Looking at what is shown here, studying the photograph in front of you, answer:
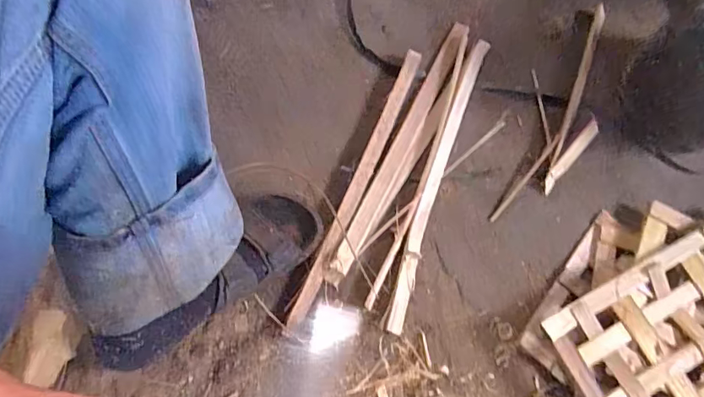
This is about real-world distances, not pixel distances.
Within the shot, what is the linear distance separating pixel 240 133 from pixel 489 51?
37.7cm

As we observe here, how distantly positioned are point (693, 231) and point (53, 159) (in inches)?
27.44

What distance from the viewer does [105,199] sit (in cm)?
34.7

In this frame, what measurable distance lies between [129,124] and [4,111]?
7.0 cm

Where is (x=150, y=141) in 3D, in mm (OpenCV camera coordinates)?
(-143, -40, 342)

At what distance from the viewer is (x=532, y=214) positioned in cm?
64.2

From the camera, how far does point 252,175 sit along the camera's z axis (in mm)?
632

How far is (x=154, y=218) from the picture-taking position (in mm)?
383

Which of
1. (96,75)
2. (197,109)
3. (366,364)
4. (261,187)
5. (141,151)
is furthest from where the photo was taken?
(261,187)

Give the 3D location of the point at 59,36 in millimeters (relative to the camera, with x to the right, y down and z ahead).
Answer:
(-156, -86, 257)

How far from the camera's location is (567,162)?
650 mm

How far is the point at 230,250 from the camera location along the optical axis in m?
0.475

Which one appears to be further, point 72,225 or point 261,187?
point 261,187

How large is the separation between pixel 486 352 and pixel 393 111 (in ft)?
1.090

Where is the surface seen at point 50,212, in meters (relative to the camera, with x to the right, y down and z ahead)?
(-0.223, 0.010, 0.357)

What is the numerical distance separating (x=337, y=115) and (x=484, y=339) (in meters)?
0.361

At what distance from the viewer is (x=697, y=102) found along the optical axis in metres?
0.589

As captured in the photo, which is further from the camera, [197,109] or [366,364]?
[366,364]

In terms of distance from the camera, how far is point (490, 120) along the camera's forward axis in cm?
67.1

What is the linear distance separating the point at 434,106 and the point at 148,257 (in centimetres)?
42.9

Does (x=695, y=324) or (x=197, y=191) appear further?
(x=695, y=324)

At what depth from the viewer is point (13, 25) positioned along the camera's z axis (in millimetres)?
247

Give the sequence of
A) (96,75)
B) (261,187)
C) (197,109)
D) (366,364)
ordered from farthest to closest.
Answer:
(261,187), (366,364), (197,109), (96,75)
